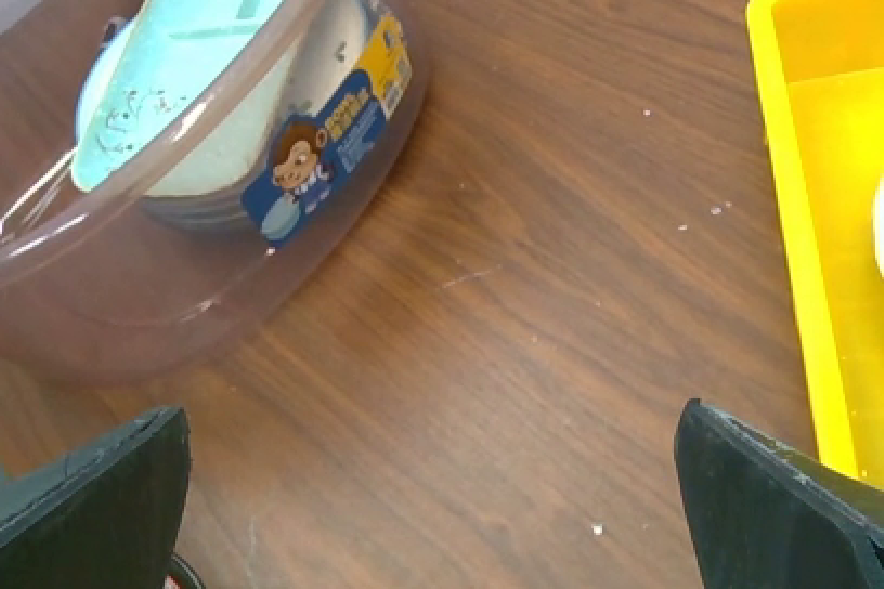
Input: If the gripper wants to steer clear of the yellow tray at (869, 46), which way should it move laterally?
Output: left
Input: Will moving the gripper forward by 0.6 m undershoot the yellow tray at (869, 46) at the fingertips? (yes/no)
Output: no
